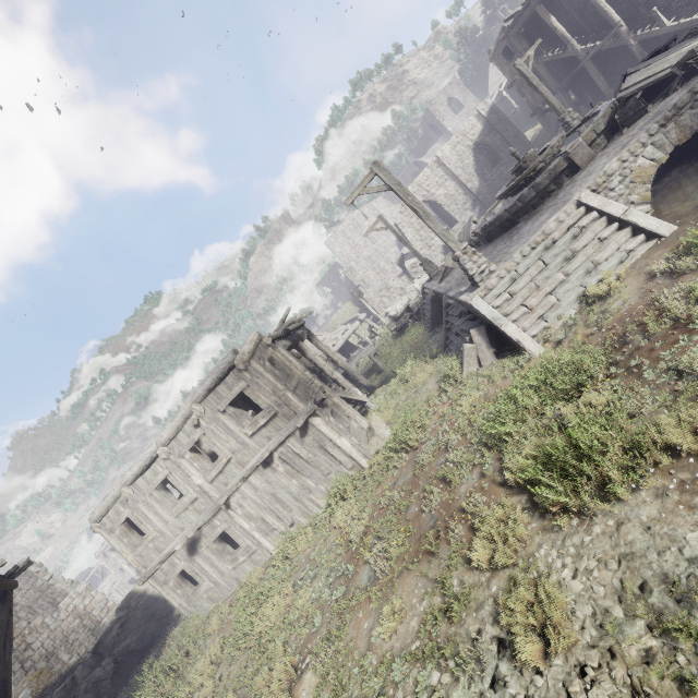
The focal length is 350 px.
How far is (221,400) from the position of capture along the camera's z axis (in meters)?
11.2

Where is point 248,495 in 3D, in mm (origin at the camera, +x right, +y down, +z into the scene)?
(-3399, 4942, 11758)

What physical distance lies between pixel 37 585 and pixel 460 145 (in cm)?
4635

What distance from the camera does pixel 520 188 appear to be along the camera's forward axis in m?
13.9

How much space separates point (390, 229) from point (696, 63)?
12705mm

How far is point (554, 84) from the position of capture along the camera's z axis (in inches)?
1001

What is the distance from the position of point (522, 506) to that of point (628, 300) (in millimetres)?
4823

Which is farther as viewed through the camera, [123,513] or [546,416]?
[123,513]

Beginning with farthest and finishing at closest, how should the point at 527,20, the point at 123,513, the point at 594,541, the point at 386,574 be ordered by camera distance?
the point at 527,20 → the point at 123,513 → the point at 386,574 → the point at 594,541

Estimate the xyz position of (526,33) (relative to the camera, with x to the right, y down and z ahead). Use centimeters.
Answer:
(1416, -2522, 2788)

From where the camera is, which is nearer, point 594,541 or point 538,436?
point 594,541

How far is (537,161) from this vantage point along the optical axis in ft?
42.3

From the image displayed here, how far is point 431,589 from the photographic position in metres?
5.48

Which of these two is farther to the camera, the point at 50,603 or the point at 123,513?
the point at 50,603

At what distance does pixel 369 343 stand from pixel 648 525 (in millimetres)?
28733

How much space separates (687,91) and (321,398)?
12444 millimetres

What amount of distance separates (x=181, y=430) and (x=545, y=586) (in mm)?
10998

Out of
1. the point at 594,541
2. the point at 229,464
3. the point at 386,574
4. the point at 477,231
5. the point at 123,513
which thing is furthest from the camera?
the point at 477,231

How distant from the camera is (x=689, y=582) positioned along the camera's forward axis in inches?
125

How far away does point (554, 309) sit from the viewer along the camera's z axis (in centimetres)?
861

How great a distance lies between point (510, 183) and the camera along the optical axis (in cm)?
1396

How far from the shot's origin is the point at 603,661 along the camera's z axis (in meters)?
3.24

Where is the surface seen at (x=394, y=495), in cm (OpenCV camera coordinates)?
(106, 344, 820)
